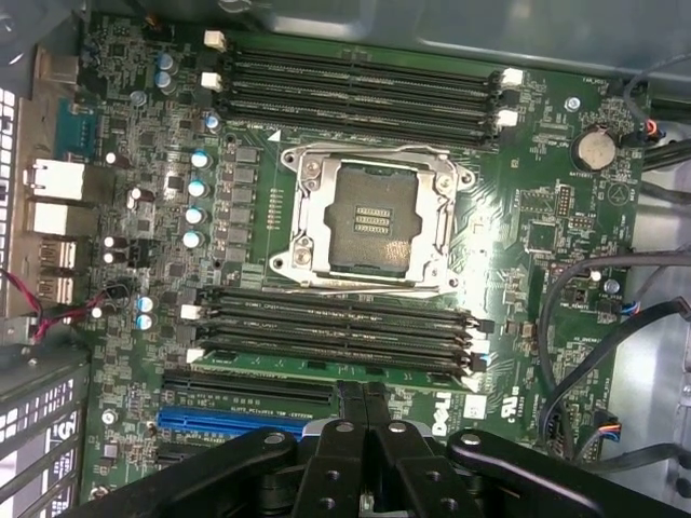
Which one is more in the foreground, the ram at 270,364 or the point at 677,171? Looks like the ram at 270,364.
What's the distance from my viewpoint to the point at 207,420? About 22.3 centimeters.
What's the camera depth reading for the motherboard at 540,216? It's about 22.9 centimeters away.
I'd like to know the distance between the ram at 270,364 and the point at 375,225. I get 8.8 centimeters.
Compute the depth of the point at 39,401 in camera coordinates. About 19.0 centimeters from the camera.
